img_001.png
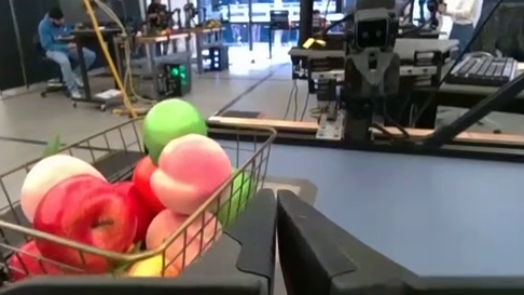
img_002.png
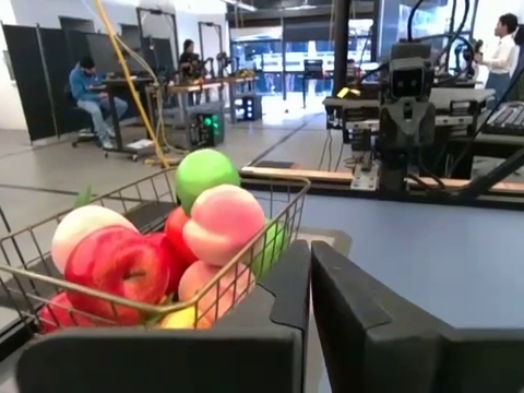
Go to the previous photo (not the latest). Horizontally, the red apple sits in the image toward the left.
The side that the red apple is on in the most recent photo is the left.
